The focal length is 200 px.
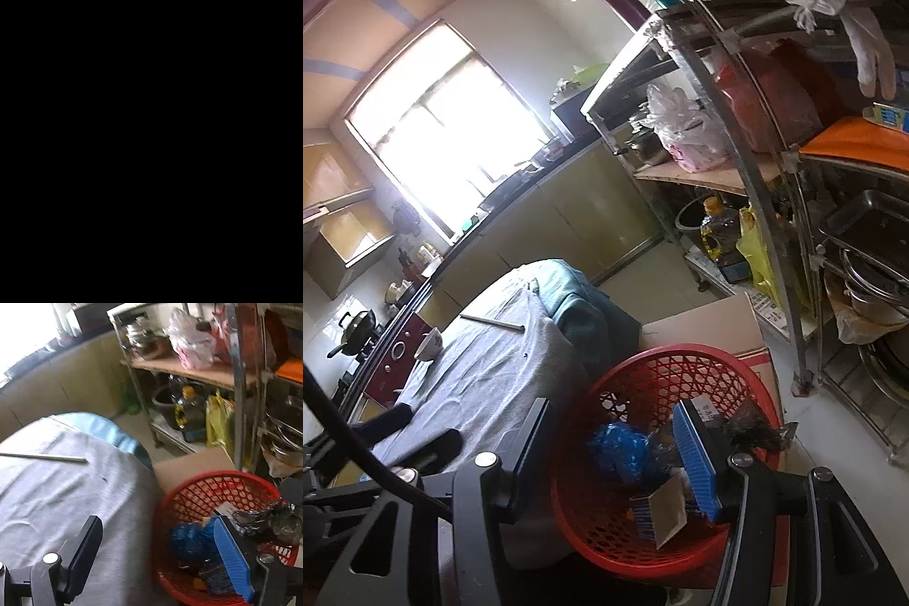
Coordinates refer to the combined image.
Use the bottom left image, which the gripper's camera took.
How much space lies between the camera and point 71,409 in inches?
57.38

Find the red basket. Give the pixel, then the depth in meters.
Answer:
[180, 595], 0.214 meters

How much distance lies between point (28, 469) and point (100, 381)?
1.21m

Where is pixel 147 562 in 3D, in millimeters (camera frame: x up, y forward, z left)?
(-139, 230, 5)

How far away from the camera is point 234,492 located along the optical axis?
356mm

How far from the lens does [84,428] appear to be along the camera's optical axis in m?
0.49

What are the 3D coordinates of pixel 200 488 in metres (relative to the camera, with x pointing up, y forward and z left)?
(-0.062, 0.359, -0.091)

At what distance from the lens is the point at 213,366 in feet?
2.02

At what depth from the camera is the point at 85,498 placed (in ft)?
1.04

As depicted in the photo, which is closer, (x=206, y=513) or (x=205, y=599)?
(x=205, y=599)

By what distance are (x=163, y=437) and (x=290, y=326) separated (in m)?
1.00

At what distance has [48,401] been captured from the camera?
4.363 feet

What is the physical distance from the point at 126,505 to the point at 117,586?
0.12 metres

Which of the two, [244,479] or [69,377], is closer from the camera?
[244,479]

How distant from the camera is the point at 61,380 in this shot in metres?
1.32

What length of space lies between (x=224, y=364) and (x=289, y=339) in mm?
271

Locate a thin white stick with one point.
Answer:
[41,457]

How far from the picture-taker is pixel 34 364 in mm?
1156

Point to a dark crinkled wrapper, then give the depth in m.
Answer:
(271, 516), 0.224 m

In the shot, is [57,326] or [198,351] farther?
[57,326]

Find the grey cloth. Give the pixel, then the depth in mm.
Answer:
(34, 505), 341 mm
